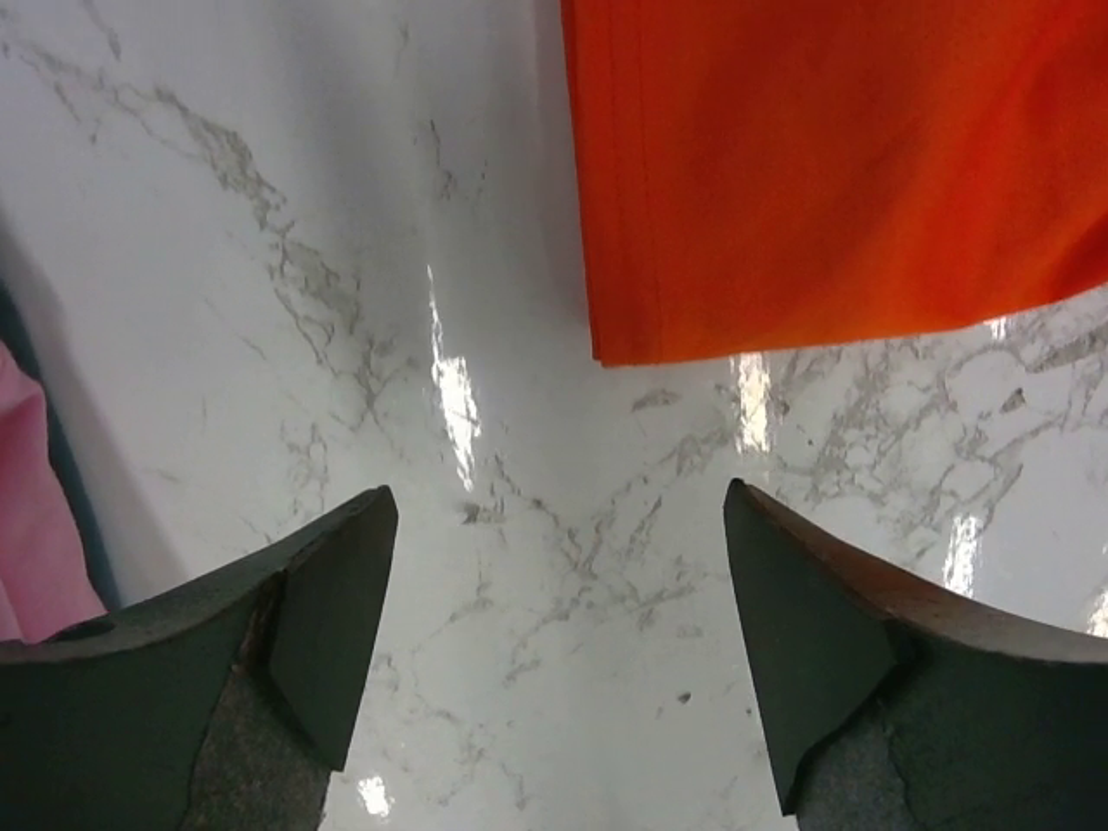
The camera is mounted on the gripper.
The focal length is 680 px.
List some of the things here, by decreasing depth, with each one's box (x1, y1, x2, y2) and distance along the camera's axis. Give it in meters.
pink cloth: [0, 343, 104, 642]; 0.173 m
orange cloth: [563, 0, 1108, 365]; 0.145 m

